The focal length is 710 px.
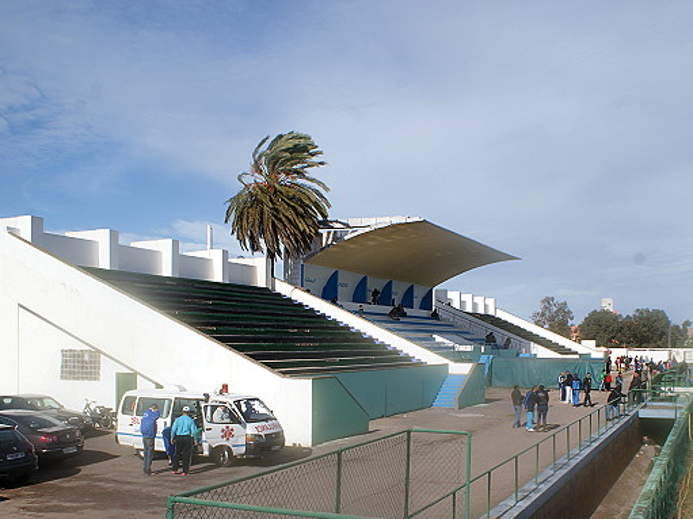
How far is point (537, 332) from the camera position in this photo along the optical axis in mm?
73455

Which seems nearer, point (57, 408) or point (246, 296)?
point (57, 408)

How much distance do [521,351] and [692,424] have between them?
1389 inches

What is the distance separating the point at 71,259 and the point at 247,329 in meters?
7.75

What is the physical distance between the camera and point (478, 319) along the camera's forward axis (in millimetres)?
66800

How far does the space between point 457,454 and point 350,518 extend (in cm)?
1154

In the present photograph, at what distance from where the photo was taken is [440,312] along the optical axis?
66.9m

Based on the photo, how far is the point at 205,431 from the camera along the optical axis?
17992mm

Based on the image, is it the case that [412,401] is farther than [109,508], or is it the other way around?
[412,401]

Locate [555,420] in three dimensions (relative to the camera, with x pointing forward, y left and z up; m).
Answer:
(27.72, -8.20, -6.34)

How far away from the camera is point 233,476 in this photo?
1661 centimetres

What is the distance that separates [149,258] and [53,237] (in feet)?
18.2

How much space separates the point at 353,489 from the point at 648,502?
3766 mm

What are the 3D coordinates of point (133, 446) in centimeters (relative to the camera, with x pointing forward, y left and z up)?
(1892, 564, -496)

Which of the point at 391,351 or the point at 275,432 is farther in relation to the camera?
the point at 391,351

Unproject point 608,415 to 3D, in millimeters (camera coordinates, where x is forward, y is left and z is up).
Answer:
(26808, -9952, -5931)

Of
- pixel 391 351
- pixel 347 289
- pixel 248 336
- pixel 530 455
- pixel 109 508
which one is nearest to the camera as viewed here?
pixel 109 508

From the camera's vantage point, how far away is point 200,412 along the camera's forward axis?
18373mm

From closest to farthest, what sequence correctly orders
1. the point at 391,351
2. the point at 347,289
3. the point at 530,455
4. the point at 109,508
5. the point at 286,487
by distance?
the point at 286,487 < the point at 109,508 < the point at 530,455 < the point at 391,351 < the point at 347,289

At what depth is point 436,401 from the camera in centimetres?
3255

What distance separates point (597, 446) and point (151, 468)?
12451 mm

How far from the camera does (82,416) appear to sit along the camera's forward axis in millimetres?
22146

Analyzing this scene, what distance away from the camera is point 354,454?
9.79 m
